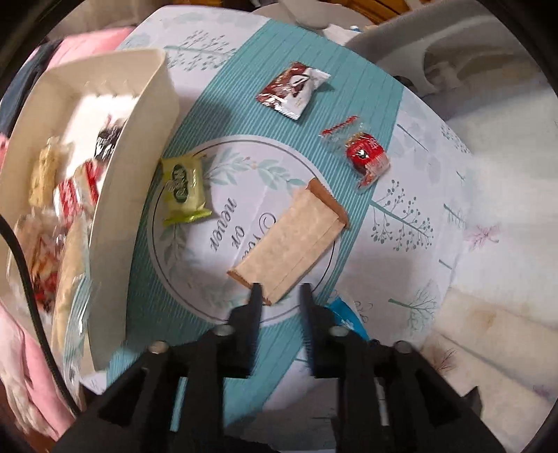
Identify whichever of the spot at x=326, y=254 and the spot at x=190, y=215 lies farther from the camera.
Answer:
spot at x=326, y=254
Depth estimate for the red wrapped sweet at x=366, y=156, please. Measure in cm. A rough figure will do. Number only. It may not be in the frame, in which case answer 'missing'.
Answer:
18
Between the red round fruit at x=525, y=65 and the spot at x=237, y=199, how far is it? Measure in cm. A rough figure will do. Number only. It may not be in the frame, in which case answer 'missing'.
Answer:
missing
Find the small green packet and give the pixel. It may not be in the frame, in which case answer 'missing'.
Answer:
x=184, y=188
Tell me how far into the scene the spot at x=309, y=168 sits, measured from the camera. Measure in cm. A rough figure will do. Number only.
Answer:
20
